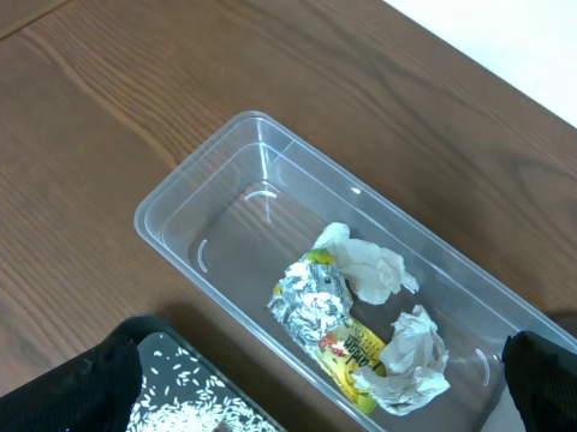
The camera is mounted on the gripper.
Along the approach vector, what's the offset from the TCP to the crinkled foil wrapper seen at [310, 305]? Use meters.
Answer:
Approx. 0.181 meters
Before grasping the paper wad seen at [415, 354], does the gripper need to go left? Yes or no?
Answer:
No
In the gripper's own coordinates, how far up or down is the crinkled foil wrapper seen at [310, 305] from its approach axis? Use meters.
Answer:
Down: 0.131 meters
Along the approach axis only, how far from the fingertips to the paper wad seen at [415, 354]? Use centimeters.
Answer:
Approx. 16.5 centimeters
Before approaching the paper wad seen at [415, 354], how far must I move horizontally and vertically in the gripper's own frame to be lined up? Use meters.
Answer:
Right: 0.078 meters; down: 0.169 meters
